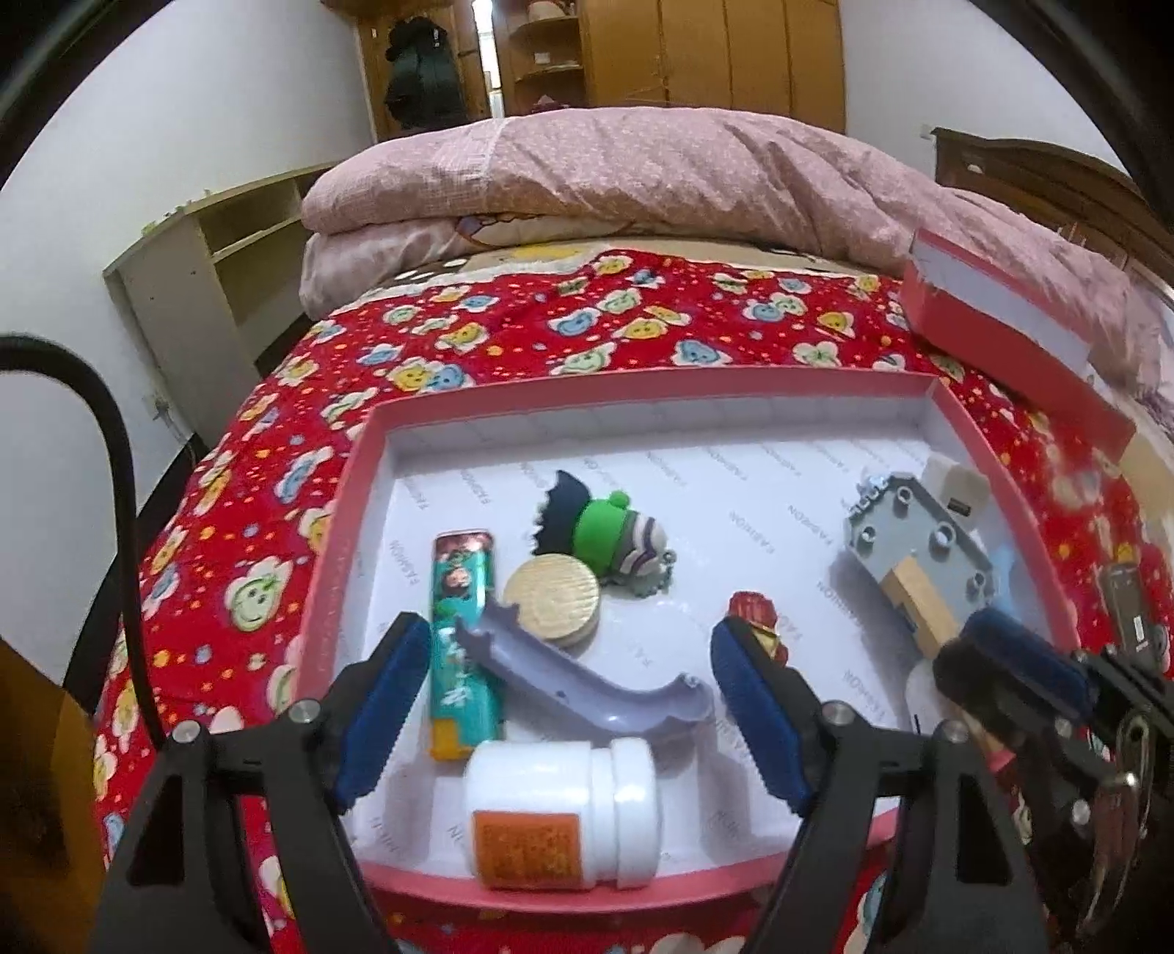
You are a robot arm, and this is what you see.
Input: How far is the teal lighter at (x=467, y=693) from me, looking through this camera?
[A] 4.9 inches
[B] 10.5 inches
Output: A
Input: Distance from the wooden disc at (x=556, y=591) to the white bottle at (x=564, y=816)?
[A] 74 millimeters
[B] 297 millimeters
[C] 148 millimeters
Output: A
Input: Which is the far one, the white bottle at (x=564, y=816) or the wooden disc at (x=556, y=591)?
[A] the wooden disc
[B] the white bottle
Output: A
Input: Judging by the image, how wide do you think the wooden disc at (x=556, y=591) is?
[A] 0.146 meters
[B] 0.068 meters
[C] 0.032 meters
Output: C
